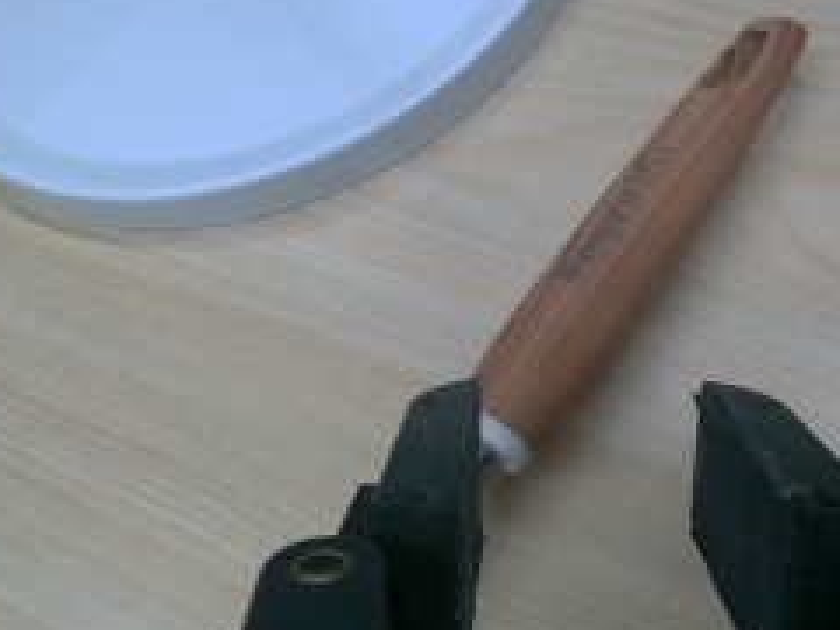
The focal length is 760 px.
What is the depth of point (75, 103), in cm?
20.4
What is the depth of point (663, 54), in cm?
19.1
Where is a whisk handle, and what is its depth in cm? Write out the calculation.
Location: (642, 215)
Opposite edges: (605, 193), (681, 249)
Span in pixels = sqrt((681 - 605)^2 + (249 - 193)^2) = 94 px
Real span: about 1.9 cm
Distance from the camera = focal length * real span / span in pixels = 760 * 1.9 / 94 = 15.4 cm
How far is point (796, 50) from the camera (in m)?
0.172
